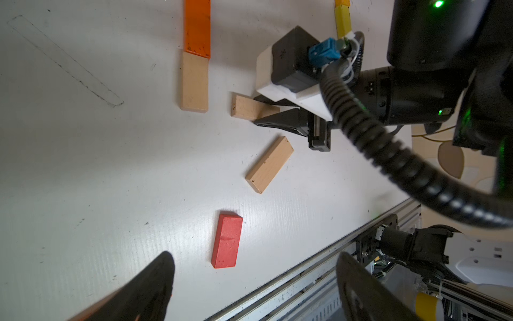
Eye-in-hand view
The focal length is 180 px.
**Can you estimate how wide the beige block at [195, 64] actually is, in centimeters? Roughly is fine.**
approx. 3cm

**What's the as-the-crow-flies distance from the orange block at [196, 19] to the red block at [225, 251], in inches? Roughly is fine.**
approx. 10in

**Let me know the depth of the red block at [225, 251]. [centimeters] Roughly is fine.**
approx. 23cm

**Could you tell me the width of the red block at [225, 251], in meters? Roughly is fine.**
approx. 0.03m

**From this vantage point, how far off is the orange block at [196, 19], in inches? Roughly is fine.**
approx. 8in

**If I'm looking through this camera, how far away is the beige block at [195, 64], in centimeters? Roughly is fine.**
approx. 21cm

